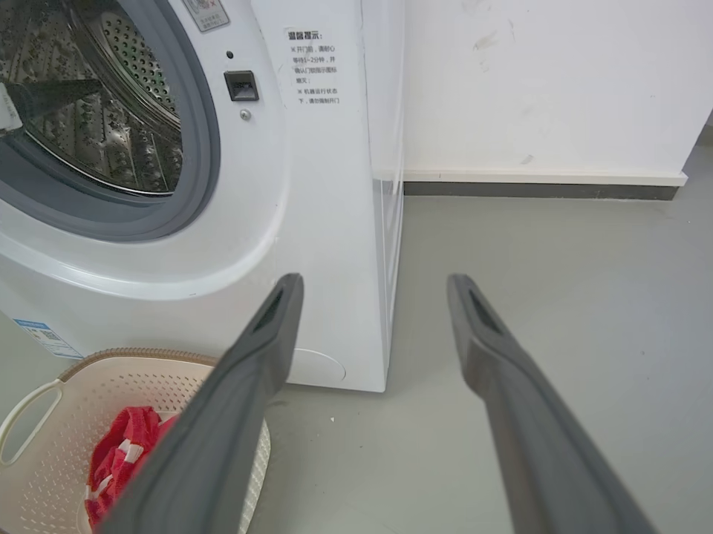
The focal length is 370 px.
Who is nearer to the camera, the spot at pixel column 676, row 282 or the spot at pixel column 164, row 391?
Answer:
the spot at pixel column 164, row 391
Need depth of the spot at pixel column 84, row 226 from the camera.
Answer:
around 43cm
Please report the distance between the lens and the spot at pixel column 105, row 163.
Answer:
around 54cm
